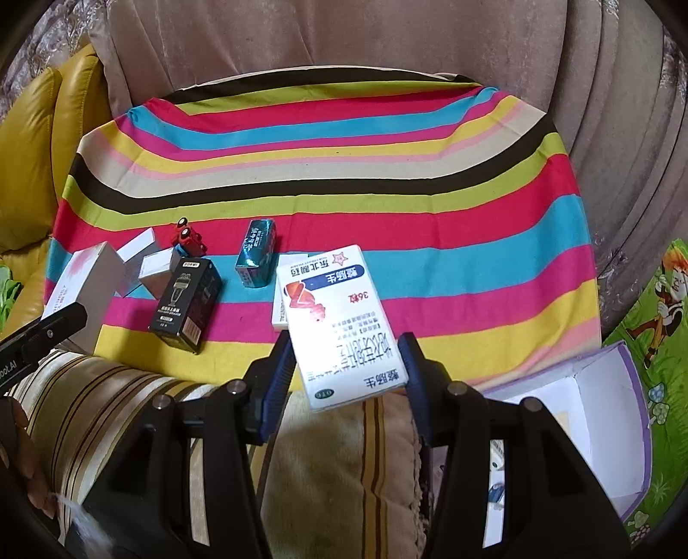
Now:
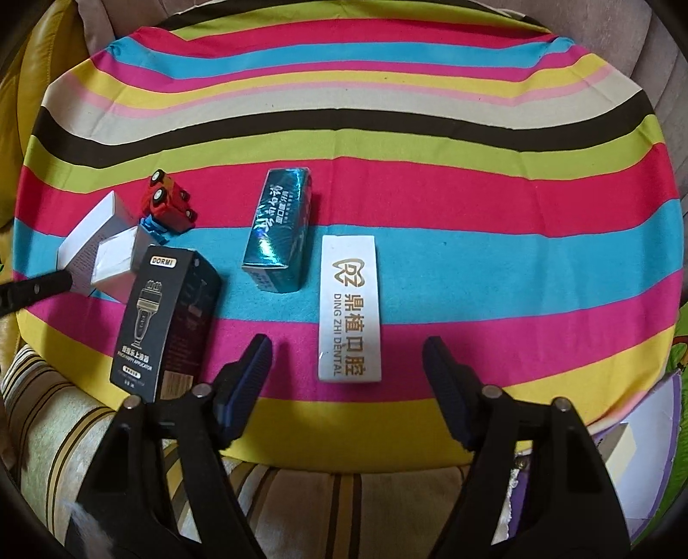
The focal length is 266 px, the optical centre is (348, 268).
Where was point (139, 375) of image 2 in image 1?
[171, 319]
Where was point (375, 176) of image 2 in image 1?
[317, 223]
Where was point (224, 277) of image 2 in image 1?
[223, 281]
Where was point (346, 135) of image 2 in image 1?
[301, 198]
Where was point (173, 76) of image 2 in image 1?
[180, 146]
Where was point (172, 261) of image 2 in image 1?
[197, 264]
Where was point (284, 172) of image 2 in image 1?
[260, 221]
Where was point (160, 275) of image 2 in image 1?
[189, 271]
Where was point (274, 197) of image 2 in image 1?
[253, 234]
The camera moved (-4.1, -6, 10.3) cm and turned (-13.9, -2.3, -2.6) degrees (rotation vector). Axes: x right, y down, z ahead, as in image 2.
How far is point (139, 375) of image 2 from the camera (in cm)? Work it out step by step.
Match in image 1: (171, 319)
Lens distortion: too large to triangulate
Depth ≈ 8.9 cm
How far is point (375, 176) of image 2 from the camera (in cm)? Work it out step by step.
Match in image 1: (317, 223)
Lens distortion: small
With the camera's turn undone = (317, 223) rotated by (13.9, 2.3, 2.6) degrees = (330, 151)
Parallax in x = 330 − 375 = -45 px
Pixels from centre = 330 − 348 = -18 px
Depth = (focal length × move right − pixels from centre × move ahead) / parallax = (266 × (-4.1) − (-18) × 10.3) / (-45) = (-1090.6 − (-185.4)) / (-45) = -905.2 / (-45) = 20.1 cm
